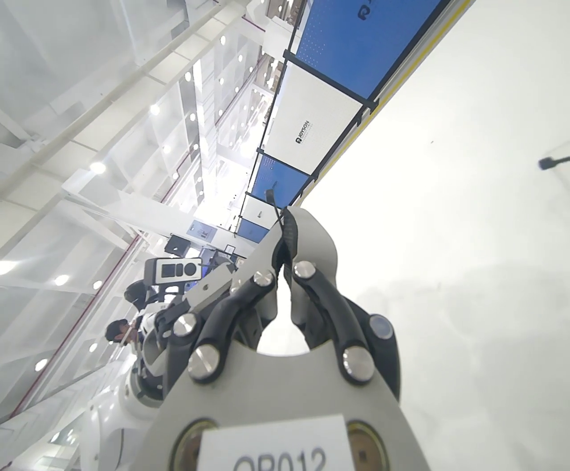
- How much distance separates the camera from the spot at <455, 437>?
- The depth is 0.12 m.
- In terms of depth, which comes first from the camera: the spot at <274, 134> or the spot at <116, 55>?
- The spot at <274, 134> is closest.
- Quick one: depth of the spot at <127, 49>?
- Depth: 4.45 m.
- The spot at <134, 134> or the spot at <83, 169>: which one is nearer the camera?
- It looks like the spot at <83, 169> is nearer.
- From where this photo was taken, how far away is the spot at <524, 349>?
- 0.11 m.
- What distance is there between the spot at <524, 349> and the spot at <274, 134>?
- That's roughly 3.12 m.
- How long would a straight line from the spot at <455, 437> to the spot at <134, 134> be?
- Just about 7.15 m.
